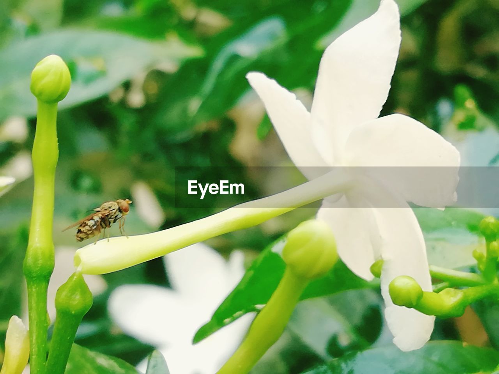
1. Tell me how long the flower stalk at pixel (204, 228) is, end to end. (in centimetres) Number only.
2.1
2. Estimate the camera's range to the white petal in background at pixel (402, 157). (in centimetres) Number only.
5.2
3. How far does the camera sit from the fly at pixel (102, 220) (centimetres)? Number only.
5.9
